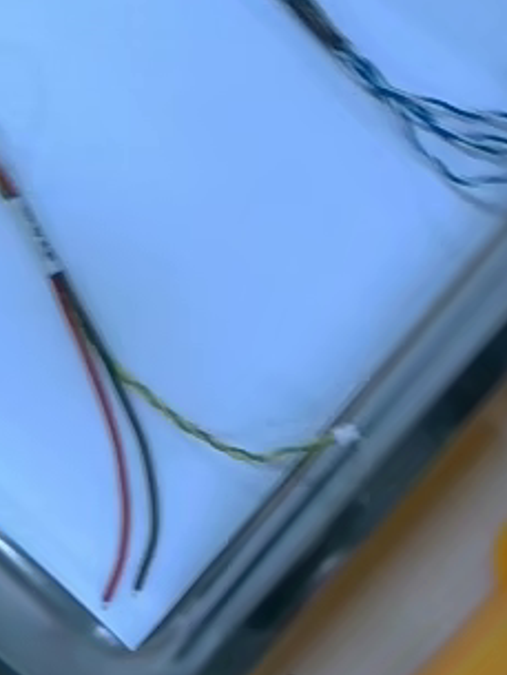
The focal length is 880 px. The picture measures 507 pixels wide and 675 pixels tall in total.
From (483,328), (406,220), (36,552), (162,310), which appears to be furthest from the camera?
(36,552)

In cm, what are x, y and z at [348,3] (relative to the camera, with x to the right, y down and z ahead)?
(2.4, -8.4, 21.9)

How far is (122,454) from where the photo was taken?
25.7cm

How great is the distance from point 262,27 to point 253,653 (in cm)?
16.3

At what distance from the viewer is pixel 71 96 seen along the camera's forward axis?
9.47 inches

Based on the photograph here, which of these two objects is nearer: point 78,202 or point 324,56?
point 324,56

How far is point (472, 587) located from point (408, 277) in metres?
0.090

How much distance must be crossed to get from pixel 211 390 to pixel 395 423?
55 millimetres

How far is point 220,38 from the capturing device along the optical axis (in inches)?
8.97

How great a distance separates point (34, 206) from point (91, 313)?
0.110 feet

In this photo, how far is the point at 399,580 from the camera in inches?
9.73

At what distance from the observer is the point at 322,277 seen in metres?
0.233

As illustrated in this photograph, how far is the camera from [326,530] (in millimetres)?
218

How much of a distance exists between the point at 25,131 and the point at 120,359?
0.068 m

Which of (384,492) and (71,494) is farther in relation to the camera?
(71,494)

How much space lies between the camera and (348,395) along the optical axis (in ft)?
0.778

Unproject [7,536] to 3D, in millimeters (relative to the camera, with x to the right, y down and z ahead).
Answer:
(-74, 61, 270)

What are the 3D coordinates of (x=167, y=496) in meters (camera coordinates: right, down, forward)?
(-0.025, 0.046, 0.256)

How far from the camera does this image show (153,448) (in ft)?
0.833

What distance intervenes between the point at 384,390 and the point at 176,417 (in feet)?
0.198

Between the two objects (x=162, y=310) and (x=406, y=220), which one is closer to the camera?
(x=406, y=220)

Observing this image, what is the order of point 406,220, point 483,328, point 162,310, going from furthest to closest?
point 162,310 > point 406,220 > point 483,328

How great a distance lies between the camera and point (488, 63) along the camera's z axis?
21.3 cm
